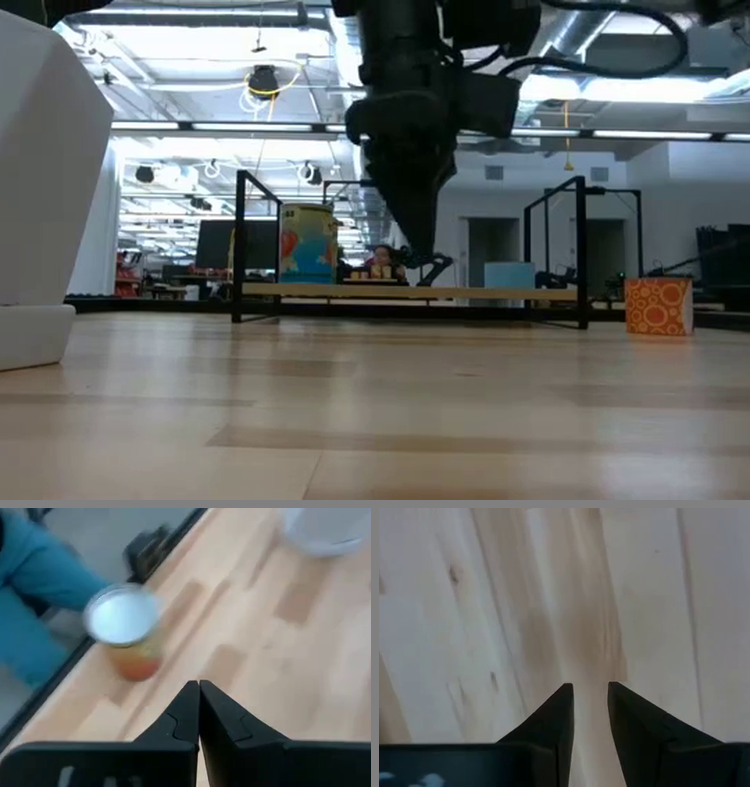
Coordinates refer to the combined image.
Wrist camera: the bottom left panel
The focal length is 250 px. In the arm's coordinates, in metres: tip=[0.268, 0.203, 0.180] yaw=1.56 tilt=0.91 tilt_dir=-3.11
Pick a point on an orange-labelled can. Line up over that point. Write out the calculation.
Orange-labelled can: at (126, 630)
Where the gripper would land: (192, 757)
Error right in the picture ≈ -0.059 m
Error up in the picture ≈ 0.092 m
Picture right, in the arm's axes = (cos(yaw), sin(yaw)) = (cos(1.56), sin(1.56)) = (0.011, 1.000)
Picture up, in the arm's axes = (-sin(yaw), cos(yaw)) = (-1.000, 0.011)
Move = error right × picture right + error up × picture up = -0.059 × (0.011, 1.000) + 0.092 × (-1.000, 0.011) = (-0.093, -0.058) m
Target = tip + move = (0.268, 0.203) + (-0.093, -0.058) = (0.175, 0.145) m
Distance to move = √((-0.093)² + (-0.058)²) = 0.110 m
Lined up before the move (within 0.02 m)? 0.110 ≥ 0.02, so no
